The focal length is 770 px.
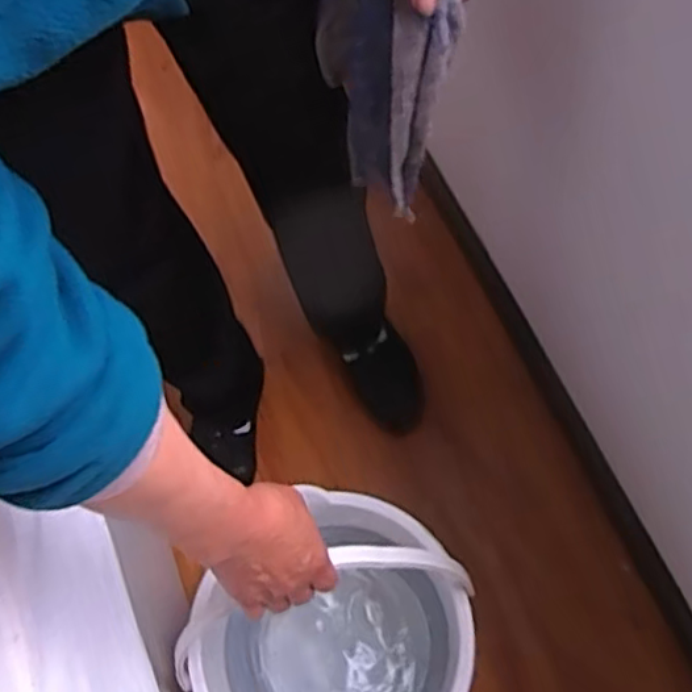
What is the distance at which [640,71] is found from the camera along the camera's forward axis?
59.3 centimetres

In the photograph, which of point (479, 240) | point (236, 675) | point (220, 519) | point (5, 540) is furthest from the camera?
point (479, 240)

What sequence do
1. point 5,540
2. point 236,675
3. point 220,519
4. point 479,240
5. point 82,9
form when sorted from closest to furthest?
point 82,9
point 220,519
point 5,540
point 236,675
point 479,240

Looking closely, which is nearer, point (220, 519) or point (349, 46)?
point (220, 519)

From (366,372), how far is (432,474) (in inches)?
6.64

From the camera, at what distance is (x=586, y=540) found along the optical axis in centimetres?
97.2

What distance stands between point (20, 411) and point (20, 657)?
0.299m

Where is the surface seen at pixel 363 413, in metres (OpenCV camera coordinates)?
(0.025, 0.096, 1.085)

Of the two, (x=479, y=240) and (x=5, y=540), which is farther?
(x=479, y=240)

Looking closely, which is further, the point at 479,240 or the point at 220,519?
the point at 479,240

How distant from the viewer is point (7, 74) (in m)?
0.236

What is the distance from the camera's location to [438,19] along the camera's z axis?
50.6 cm

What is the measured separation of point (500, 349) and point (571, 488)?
0.213m

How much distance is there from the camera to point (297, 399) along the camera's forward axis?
3.533 ft

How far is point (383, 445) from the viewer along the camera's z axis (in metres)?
1.073

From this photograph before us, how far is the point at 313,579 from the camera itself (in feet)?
1.833

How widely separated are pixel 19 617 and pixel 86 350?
0.297 metres

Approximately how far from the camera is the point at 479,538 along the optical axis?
1.014 meters

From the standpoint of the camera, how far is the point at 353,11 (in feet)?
1.802

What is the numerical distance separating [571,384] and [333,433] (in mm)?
331

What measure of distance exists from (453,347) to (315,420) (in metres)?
0.223

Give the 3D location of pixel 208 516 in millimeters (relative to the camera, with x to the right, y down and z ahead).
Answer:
(-82, 101, 455)

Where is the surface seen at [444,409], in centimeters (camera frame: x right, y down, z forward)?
(13.9, 9.1, 108.2)
